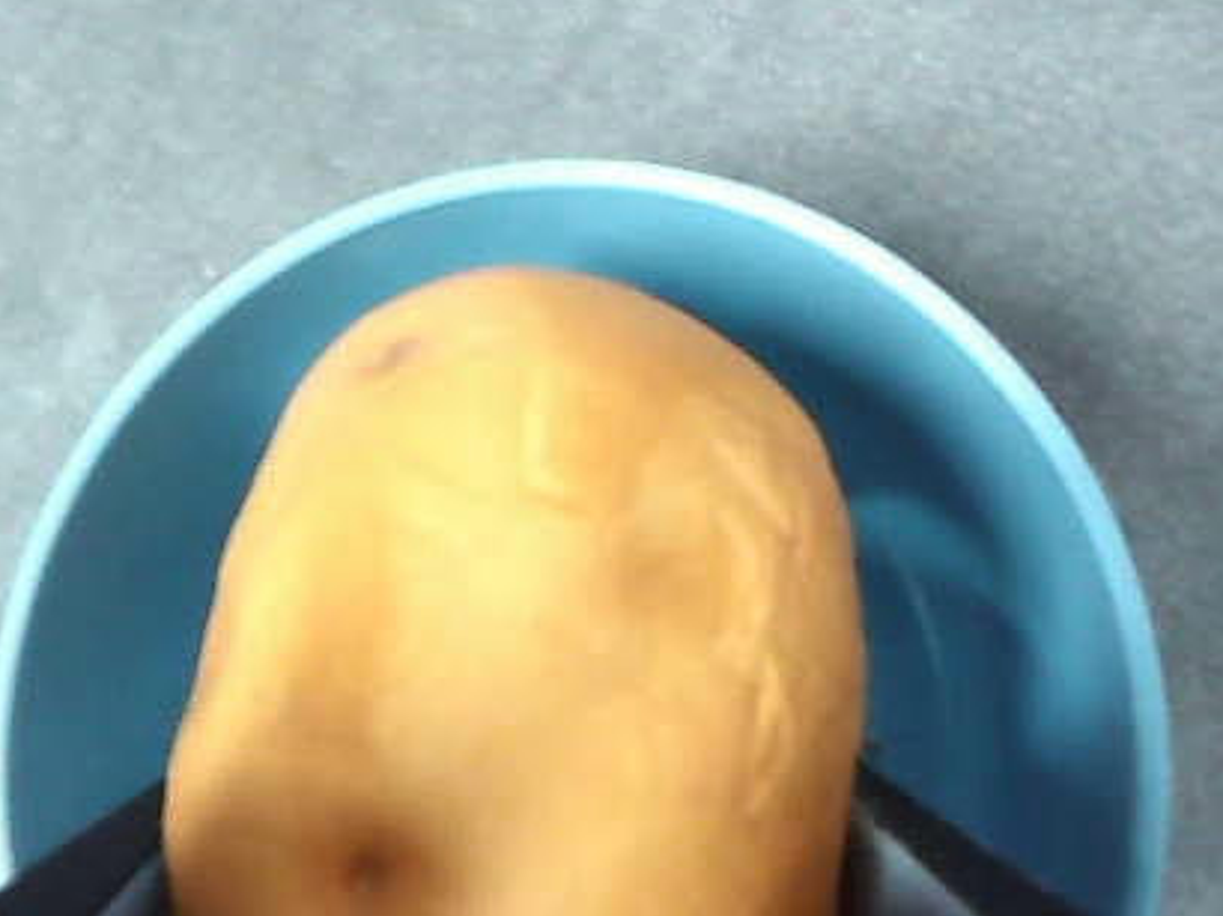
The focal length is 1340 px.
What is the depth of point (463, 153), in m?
0.207
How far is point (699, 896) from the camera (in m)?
0.091
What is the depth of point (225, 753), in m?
0.096
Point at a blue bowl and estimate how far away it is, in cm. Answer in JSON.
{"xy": [1015, 714], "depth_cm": 15.1}
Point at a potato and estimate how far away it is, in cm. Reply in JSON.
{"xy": [520, 741], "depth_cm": 9.1}
